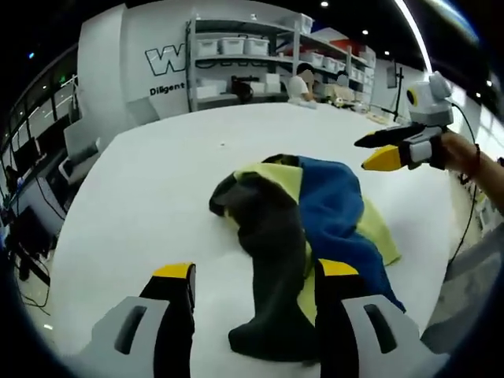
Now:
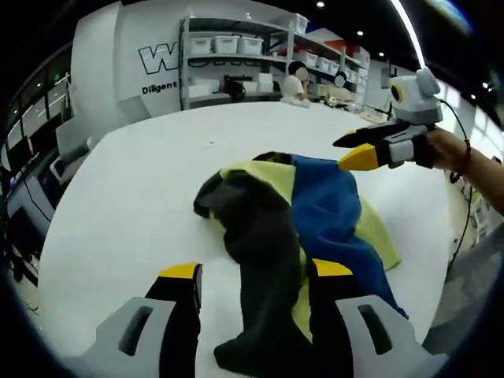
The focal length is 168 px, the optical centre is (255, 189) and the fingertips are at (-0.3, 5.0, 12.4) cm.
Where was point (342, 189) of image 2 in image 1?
[346, 189]
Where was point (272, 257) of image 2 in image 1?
[281, 250]
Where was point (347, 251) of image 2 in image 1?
[349, 246]
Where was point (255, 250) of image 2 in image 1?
[266, 245]
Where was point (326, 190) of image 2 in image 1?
[331, 190]
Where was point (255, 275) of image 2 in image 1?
[266, 266]
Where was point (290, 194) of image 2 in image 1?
[298, 194]
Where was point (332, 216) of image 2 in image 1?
[336, 214]
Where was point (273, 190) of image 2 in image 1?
[283, 190]
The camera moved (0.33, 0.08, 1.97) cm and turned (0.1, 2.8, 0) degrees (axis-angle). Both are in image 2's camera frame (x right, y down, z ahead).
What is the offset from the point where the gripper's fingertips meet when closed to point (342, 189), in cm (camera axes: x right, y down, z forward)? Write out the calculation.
In image 1: (346, 189)
Lens distortion: too large to triangulate
Depth ≈ 22.1 cm
Right of the camera ≈ 12.8 cm
Down from the camera ≈ 0.1 cm
Offset = (right, down, depth) - fingertips = (12.8, 0.1, 22.1) - (-0.3, 5.0, 12.4) = (13.1, -4.9, 9.7) cm
Is that point where the fingertips would close? no
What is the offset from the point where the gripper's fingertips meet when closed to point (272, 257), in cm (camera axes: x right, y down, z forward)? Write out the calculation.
In image 1: (281, 250)
Lens distortion: small
Corrected for the turn = (281, 250) rotated by (-0.1, -2.8, 0) degrees = (273, 250)
Disparity in y = 250 - 257 = -7 px, too small to triangulate
Depth ≈ 14.0 cm
Right of the camera ≈ 1.5 cm
Down from the camera ≈ 6.1 cm
Offset = (right, down, depth) - fingertips = (1.5, 6.1, 14.0) - (-0.3, 5.0, 12.4) = (1.8, 1.1, 1.6) cm
Is that point where the fingertips would close? no
